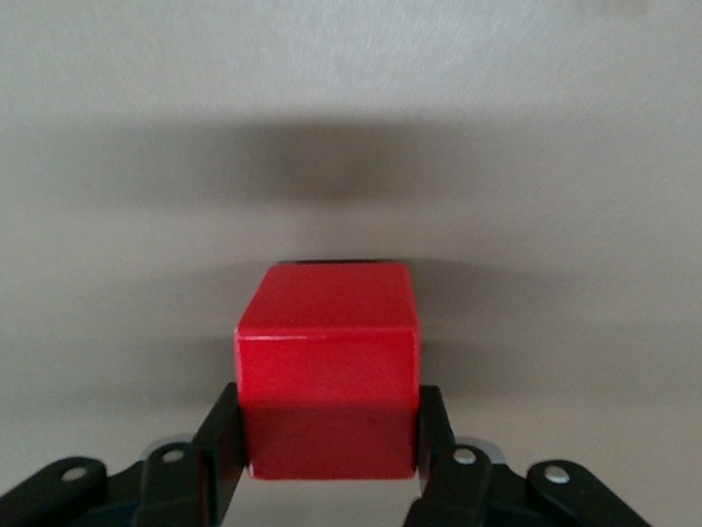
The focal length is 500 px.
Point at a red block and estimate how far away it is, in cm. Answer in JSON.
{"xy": [328, 332], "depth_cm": 13.2}
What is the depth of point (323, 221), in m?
0.179
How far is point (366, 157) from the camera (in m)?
0.173
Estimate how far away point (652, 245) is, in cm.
18.1
